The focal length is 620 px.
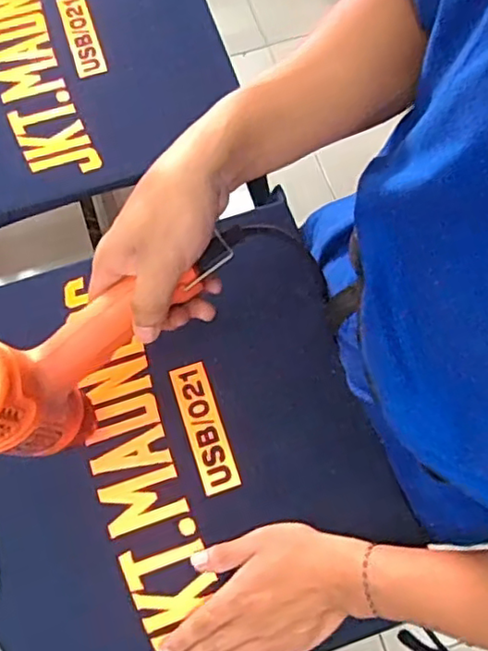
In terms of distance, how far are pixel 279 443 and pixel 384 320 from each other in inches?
8.11

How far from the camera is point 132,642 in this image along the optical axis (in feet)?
1.783

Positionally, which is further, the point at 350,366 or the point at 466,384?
the point at 350,366

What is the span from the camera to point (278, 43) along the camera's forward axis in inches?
72.14

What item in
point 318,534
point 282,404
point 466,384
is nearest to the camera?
point 466,384

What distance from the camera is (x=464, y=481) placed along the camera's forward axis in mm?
416

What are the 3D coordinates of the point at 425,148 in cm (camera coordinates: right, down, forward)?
(10.7, -10.6, 35.8)

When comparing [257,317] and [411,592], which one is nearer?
[411,592]

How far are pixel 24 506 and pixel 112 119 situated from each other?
41.6 centimetres

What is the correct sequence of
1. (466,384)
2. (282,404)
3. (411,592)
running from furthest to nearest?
(282,404), (411,592), (466,384)

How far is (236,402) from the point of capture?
0.599 metres

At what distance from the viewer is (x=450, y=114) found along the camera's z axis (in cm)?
32.4

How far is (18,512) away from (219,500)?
0.180 metres

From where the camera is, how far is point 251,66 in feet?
5.767

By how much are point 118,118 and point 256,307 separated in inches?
10.98

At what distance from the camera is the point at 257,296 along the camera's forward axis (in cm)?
60.4

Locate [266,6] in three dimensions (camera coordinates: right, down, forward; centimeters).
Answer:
(7.2, -102.7, 188.7)

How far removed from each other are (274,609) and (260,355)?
21.8 centimetres

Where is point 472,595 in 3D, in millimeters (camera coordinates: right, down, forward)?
(155, 181, 438)

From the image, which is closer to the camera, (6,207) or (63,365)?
(63,365)

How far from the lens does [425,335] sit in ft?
1.308

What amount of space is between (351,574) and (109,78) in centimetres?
57.7

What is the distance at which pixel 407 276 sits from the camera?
0.395 metres
